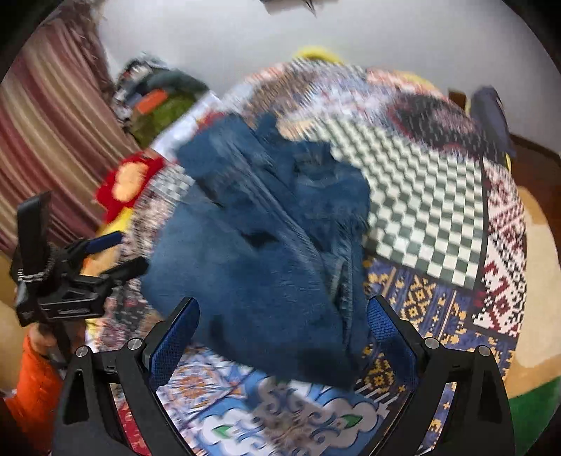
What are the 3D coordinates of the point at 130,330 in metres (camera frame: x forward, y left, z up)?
(0.309, 0.296, -0.183)

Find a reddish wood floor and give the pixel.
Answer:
(536,158)

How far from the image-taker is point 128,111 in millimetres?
1109

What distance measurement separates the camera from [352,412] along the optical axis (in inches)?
5.19

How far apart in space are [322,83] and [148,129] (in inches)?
57.13

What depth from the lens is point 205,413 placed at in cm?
14.5

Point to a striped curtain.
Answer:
(46, 116)

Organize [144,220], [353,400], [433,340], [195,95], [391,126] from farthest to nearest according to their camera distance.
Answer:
[195,95], [144,220], [391,126], [353,400], [433,340]

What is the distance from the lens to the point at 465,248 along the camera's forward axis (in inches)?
6.75

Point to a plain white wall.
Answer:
[385,38]

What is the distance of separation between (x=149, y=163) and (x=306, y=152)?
2.031 ft

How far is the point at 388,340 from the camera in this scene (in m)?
0.081

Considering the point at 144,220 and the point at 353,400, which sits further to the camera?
the point at 144,220

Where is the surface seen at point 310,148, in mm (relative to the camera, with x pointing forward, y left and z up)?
(240, -32, 103)

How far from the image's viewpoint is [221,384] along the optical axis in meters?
0.171

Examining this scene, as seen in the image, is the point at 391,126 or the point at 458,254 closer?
the point at 458,254

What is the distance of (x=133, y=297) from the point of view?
34.3cm

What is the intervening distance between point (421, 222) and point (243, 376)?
249 mm

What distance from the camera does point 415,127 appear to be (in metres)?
0.279

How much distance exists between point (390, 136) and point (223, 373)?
1.238 ft
